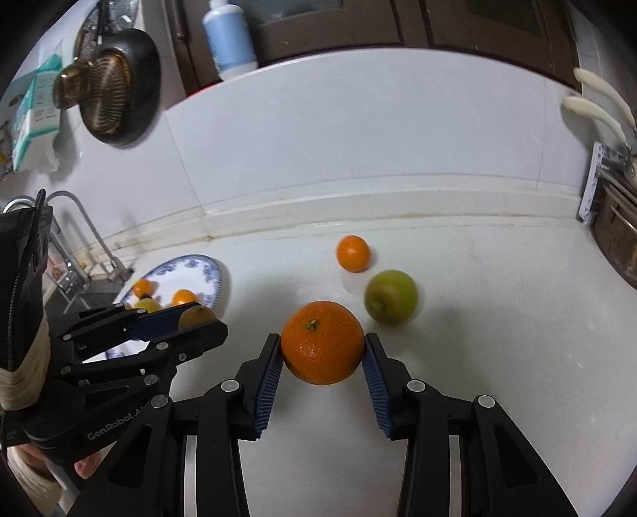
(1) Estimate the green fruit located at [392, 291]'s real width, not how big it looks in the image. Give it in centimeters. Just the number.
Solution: 4.6
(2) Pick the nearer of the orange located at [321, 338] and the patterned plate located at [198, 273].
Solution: orange
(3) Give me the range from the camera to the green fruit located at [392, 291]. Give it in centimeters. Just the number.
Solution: 19.4
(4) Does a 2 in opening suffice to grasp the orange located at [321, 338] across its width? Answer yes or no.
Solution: yes
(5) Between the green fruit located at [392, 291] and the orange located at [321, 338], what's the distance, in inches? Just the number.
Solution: 4.4
